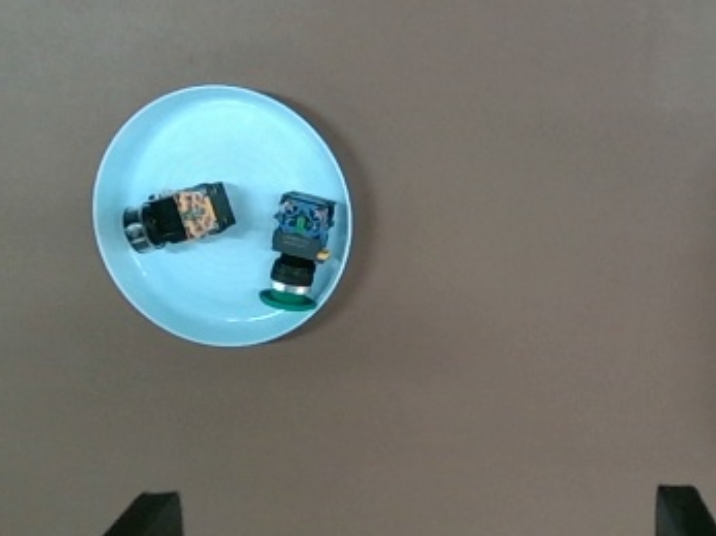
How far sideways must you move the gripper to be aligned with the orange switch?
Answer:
Roughly 18.9cm left.
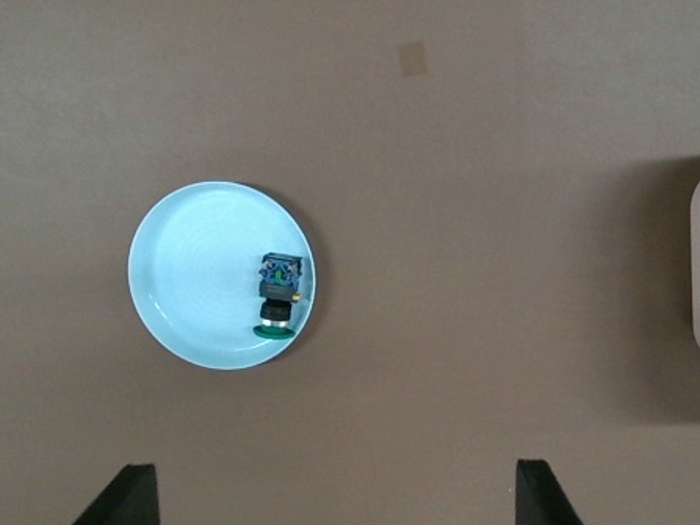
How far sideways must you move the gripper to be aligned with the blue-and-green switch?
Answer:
Roughly 8.4cm left.
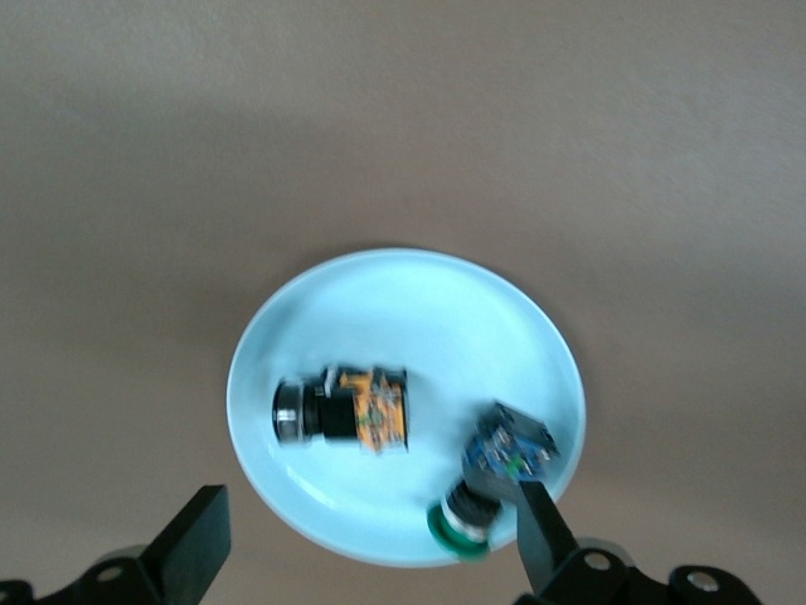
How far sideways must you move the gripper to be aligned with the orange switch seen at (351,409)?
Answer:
Roughly 1.6cm left.
